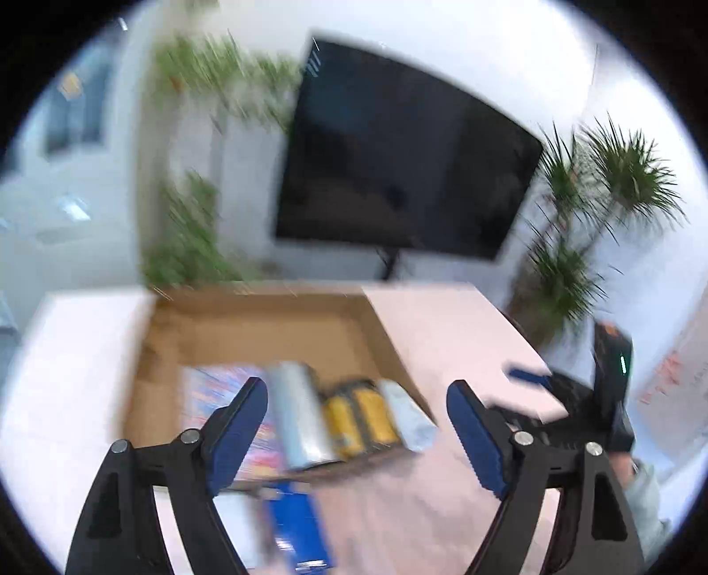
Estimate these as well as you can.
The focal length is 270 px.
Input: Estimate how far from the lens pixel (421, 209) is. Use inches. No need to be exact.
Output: 36 in
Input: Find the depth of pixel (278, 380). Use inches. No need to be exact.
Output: 14 in
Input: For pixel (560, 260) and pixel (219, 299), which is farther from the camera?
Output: Pixel (560, 260)
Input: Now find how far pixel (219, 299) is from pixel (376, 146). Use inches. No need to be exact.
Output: 25 in
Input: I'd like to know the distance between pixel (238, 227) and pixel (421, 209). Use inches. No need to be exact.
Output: 28 in
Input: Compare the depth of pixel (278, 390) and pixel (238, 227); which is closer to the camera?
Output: Pixel (278, 390)
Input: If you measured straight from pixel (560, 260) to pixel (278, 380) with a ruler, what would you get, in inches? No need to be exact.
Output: 52 in
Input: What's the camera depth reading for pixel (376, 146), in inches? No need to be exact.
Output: 29 in
